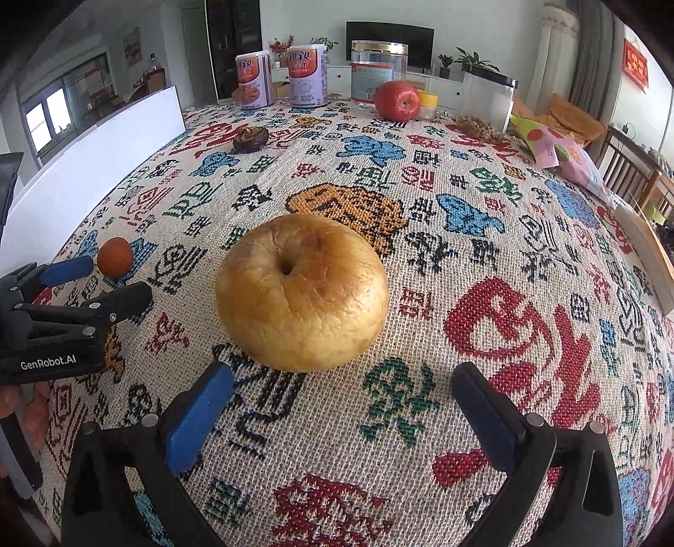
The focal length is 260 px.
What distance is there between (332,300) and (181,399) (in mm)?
64

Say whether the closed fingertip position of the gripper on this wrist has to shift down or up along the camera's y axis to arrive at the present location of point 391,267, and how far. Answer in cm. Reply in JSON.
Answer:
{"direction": "up", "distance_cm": 4.9}

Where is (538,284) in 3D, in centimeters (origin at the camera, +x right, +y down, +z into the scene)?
(13.1, -0.3, 13.5)

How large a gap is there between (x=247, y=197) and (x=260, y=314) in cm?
14.4

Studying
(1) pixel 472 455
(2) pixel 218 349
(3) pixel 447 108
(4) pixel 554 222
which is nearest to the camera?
(1) pixel 472 455

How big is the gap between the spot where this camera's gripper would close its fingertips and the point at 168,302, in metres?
0.108

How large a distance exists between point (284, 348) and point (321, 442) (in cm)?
4.5

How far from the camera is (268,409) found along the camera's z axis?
100 millimetres

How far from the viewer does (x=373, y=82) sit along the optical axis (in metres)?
0.296

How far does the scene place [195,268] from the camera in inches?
5.74

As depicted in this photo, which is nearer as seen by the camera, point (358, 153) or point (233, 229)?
point (233, 229)

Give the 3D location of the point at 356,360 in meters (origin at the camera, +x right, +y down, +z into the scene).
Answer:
(0.007, 0.032, 0.114)

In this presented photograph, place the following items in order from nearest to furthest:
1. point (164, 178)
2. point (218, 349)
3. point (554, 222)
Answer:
point (218, 349) → point (554, 222) → point (164, 178)

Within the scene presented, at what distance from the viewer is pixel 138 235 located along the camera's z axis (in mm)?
172

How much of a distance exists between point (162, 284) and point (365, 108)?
0.382 metres

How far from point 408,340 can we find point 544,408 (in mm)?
86

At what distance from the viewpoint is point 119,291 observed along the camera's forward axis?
0.106 m

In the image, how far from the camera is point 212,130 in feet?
1.048

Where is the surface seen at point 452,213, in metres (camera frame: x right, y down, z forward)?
(0.085, -0.057, 0.179)

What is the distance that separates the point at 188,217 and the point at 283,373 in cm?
15.4

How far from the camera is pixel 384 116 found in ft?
1.003

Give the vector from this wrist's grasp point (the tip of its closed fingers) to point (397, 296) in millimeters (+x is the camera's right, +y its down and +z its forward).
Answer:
(29, -33, 6)

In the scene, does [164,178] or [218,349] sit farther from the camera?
[164,178]

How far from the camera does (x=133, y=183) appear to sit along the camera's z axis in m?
0.237

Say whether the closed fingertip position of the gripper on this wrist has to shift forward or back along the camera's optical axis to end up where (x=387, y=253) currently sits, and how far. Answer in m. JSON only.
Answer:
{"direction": "forward", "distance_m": 0.022}

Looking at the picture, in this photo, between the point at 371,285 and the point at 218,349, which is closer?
the point at 371,285

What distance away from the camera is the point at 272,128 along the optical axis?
295 mm
